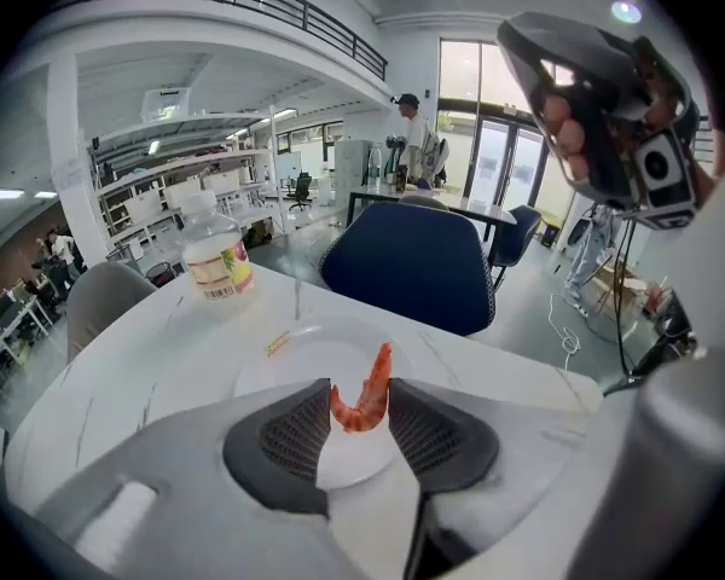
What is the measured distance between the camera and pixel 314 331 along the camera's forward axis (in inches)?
7.43

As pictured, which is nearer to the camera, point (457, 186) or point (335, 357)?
point (335, 357)

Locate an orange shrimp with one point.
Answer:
(366, 396)

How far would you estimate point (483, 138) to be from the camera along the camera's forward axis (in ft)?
9.450

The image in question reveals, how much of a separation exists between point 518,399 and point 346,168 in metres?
5.247

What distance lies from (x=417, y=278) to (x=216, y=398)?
408 millimetres

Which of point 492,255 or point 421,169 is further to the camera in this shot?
point 421,169

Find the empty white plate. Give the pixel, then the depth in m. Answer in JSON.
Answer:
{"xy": [296, 360], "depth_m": 0.172}

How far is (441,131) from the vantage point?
319.4cm

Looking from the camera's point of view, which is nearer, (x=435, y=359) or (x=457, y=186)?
(x=435, y=359)

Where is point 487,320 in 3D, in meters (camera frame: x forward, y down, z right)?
(0.357, 0.068, 0.278)

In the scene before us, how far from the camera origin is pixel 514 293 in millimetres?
1585

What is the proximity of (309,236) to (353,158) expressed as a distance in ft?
9.948

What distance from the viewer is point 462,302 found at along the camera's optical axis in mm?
377

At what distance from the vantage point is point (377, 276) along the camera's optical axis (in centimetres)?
45.0

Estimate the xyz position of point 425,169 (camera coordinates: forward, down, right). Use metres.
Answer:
(1.739, -1.323, 0.696)

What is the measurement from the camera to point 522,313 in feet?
4.436

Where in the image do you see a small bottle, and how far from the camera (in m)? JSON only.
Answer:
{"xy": [216, 257], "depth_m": 0.165}

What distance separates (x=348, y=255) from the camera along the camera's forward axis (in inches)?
18.26

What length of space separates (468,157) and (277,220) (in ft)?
13.841
